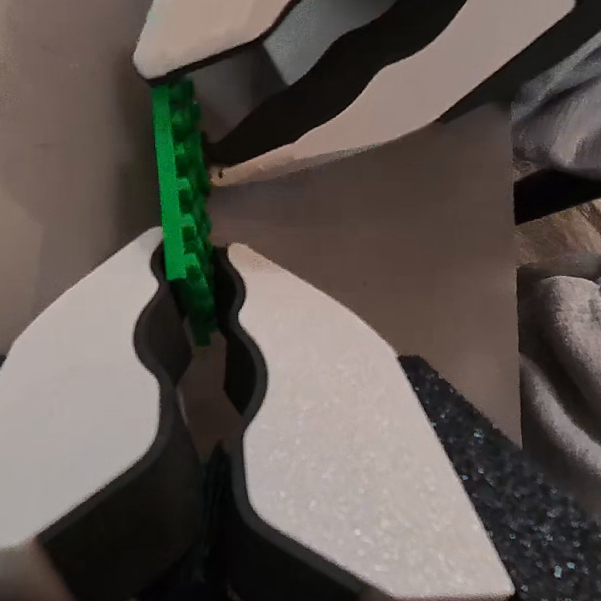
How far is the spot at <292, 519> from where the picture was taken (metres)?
0.071 metres
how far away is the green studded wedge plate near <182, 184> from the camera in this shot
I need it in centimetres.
11.2 centimetres
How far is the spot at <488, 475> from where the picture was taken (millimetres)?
81 millimetres
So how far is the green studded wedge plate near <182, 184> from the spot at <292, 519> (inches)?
2.6 inches
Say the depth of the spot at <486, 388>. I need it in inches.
9.8 inches
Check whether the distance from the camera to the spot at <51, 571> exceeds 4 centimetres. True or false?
true
